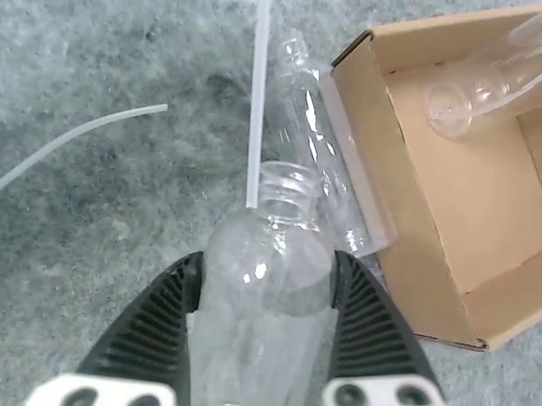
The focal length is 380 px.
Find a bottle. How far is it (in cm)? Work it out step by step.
Location: (262, 316)
Edges: (204, 277), (330, 300)
Size in pixels = sqrt((330 - 204)^2 + (300 - 277)^2) = 128 px
True size: about 4.4 cm
Distance from the camera = focal length * true size / size in pixels = 380 * 4.4 / 128 = 13.1 cm
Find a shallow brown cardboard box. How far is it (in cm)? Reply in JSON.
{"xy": [461, 268], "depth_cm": 23.9}
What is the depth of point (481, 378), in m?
0.234
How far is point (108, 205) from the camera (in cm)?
17.2
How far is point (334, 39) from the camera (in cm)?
23.1
